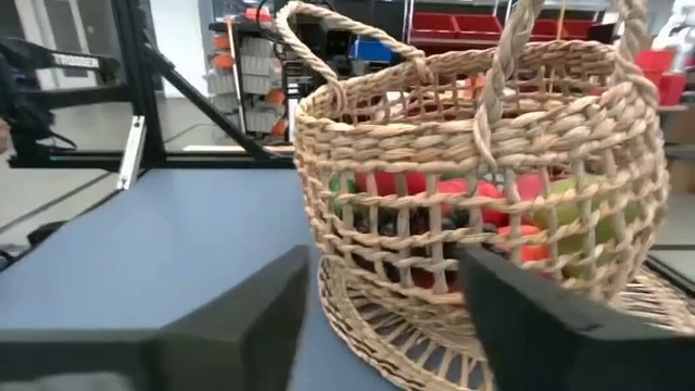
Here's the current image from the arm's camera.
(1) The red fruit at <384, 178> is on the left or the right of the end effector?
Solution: Pretty sure it's right.
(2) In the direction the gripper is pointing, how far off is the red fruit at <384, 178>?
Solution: 13.2 centimetres or so.
